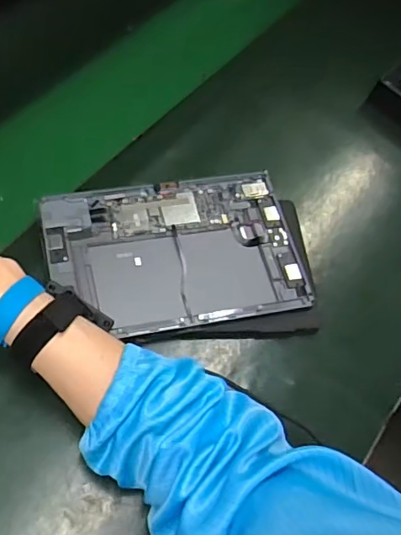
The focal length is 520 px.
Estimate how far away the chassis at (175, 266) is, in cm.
53.7
